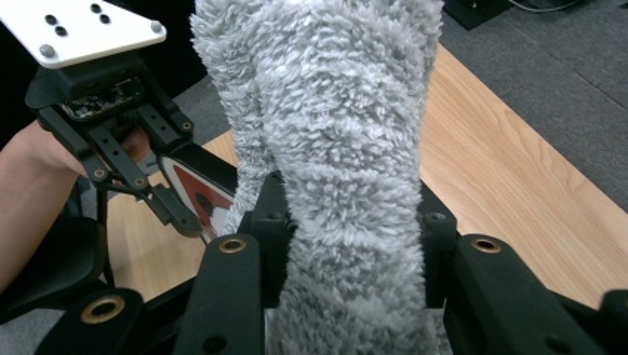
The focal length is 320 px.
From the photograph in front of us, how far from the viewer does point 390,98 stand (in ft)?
0.255

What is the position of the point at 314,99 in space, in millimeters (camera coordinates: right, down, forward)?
(0, -18, 76)

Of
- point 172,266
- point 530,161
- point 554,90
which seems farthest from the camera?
point 554,90

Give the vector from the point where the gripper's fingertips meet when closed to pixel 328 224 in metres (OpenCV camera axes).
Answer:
(-0.005, 0.004, -0.036)

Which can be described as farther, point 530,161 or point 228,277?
point 530,161

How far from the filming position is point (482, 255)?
6.8 centimetres

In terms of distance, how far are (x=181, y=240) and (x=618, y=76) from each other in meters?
1.429

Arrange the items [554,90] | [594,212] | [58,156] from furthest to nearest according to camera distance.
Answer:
[554,90] → [594,212] → [58,156]

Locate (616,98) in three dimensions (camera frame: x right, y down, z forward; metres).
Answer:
(0.993, -0.258, 1.046)

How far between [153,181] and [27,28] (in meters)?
0.401

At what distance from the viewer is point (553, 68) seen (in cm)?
114.3

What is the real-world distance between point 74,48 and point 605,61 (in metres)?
1.518

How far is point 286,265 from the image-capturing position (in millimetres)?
80

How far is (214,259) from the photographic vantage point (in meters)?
0.067

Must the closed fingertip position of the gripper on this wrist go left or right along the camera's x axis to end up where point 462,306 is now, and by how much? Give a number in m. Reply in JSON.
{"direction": "right", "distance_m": 0.021}

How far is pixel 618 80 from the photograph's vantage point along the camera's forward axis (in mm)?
1071

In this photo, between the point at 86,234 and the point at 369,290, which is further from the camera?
the point at 86,234

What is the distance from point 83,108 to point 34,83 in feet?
0.101

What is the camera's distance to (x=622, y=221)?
347 millimetres

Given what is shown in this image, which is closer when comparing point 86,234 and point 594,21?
point 86,234

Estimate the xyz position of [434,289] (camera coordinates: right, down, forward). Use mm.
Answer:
(30, 27, 78)

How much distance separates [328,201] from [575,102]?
4.428 ft

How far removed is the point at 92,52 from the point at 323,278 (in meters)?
0.159

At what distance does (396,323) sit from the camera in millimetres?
72

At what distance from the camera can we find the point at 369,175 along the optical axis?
75 millimetres

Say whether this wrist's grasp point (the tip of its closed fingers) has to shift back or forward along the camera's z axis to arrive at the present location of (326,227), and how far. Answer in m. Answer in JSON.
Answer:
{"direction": "back", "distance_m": 0.036}

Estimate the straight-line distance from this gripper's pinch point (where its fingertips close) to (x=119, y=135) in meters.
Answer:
0.182
